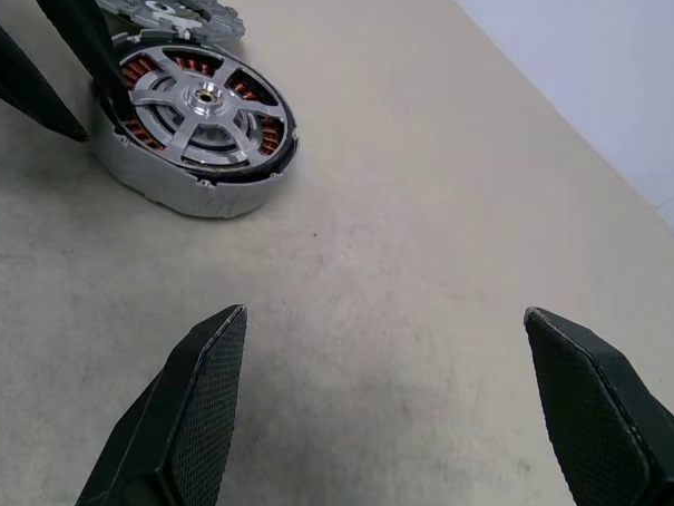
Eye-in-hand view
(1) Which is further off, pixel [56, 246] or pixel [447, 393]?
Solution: pixel [447, 393]
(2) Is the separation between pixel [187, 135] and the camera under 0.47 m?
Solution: yes
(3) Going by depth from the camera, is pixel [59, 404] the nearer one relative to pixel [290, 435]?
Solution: yes
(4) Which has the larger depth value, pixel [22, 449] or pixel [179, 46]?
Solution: pixel [179, 46]
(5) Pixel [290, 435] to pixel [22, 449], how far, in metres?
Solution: approx. 0.087 m
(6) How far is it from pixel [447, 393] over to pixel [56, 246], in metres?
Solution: approx. 0.187 m
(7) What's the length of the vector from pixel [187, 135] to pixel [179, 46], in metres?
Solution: approx. 0.063 m
